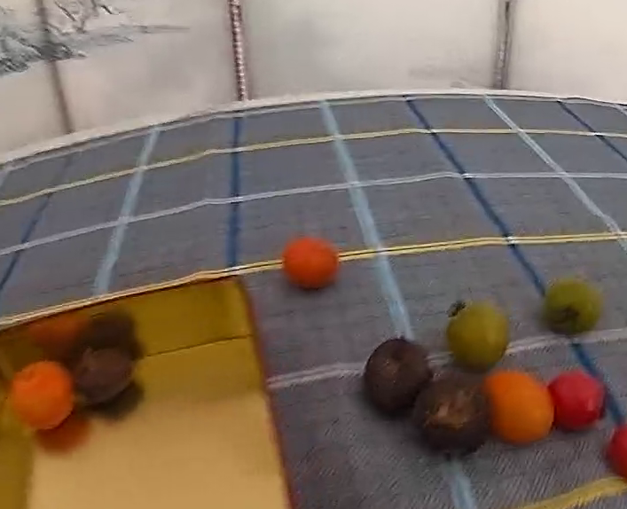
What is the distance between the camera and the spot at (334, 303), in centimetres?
35.4

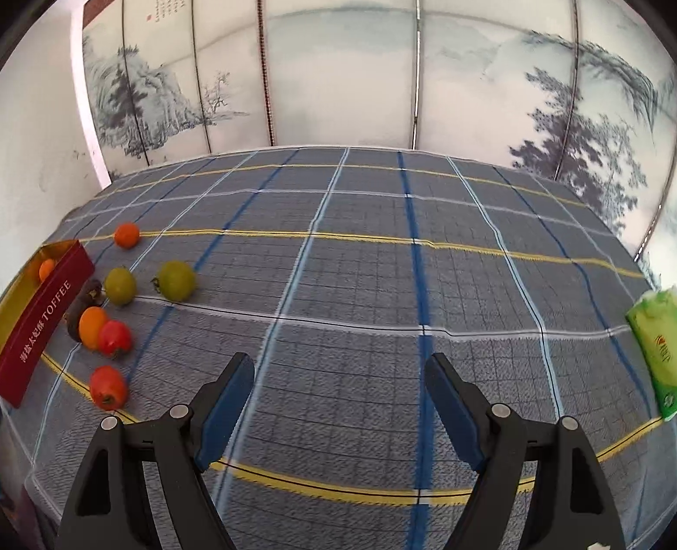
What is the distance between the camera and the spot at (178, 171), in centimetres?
51.5

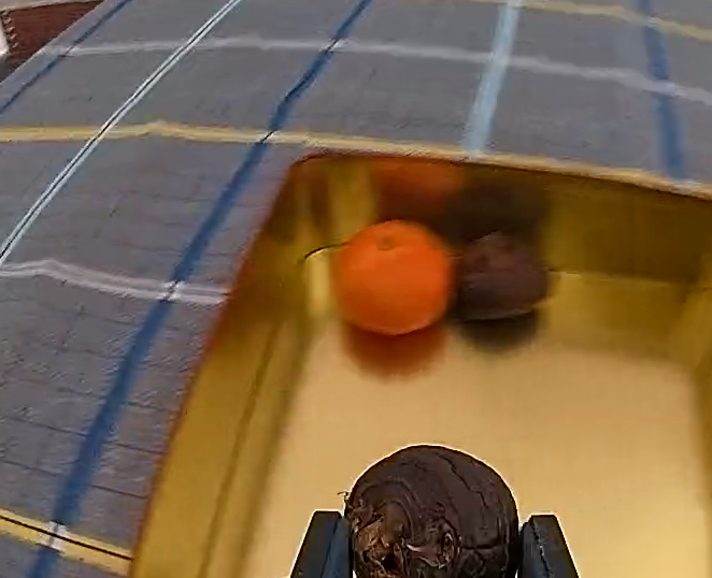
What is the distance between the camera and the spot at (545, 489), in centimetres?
19.5

